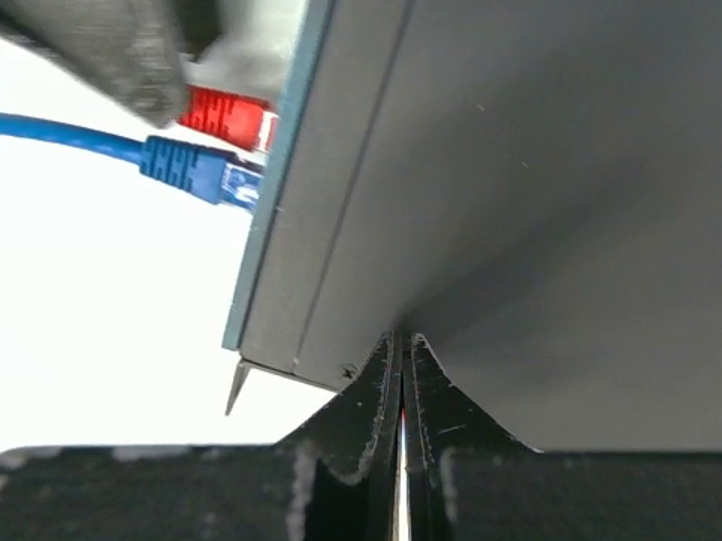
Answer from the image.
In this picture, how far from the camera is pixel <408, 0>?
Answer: 4.8 in
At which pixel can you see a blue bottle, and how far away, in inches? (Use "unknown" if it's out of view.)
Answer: unknown
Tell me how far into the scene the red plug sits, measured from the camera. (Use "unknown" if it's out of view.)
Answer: 6.1 in
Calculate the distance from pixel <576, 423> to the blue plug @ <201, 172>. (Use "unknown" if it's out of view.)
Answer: 4.5 in
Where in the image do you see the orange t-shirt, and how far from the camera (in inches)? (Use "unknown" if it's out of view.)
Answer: unknown
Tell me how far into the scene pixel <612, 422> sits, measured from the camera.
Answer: 5.9 in
